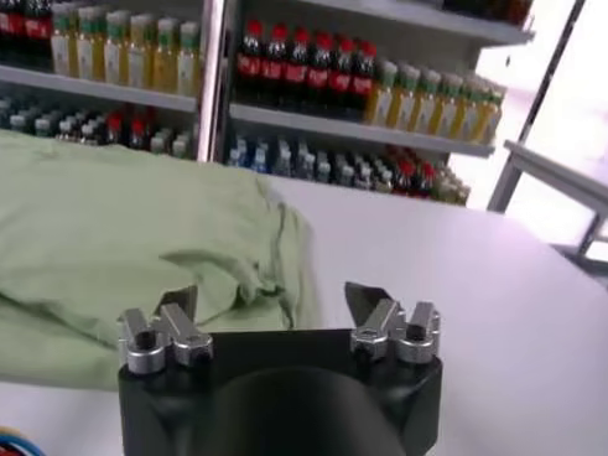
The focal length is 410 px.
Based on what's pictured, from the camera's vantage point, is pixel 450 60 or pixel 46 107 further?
pixel 450 60

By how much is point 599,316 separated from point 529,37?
1.186 m

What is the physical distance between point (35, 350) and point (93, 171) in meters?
0.262

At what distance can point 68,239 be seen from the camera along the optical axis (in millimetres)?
312

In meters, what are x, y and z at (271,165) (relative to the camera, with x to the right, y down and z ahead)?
(-0.111, -0.210, 1.386)

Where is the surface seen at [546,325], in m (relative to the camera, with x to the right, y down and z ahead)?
(0.202, 0.081, 0.352)

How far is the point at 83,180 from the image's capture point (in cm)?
40.7

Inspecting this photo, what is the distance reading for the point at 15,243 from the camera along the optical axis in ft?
0.961

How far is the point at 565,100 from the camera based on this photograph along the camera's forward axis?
6.441 feet

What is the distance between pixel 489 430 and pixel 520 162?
1.108 meters

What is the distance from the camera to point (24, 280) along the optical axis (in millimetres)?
259

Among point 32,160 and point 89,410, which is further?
point 32,160

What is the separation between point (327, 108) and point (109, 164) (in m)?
0.947

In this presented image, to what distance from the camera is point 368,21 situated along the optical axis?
148.7 cm

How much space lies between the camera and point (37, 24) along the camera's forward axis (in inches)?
44.56

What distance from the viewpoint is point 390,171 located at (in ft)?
4.844

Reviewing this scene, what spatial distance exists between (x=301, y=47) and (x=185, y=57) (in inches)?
13.65

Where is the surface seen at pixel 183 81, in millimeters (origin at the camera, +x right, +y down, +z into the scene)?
(-363, -440, 1219)

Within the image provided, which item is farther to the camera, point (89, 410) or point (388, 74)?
point (388, 74)

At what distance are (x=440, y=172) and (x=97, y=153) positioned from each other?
4.241ft

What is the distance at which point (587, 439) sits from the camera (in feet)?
0.811

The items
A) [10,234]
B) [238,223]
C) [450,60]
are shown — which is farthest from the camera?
[450,60]

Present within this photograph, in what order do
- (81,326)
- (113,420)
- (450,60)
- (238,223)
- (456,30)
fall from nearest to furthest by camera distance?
(113,420)
(81,326)
(238,223)
(456,30)
(450,60)
